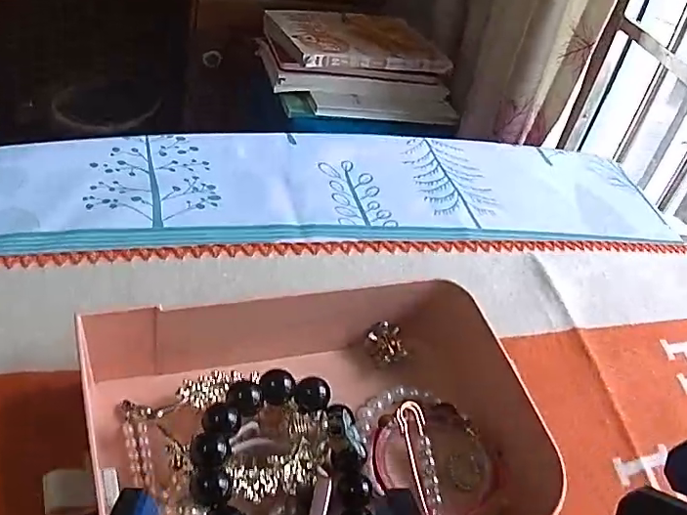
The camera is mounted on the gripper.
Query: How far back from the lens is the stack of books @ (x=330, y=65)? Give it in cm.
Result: 76.1 centimetres
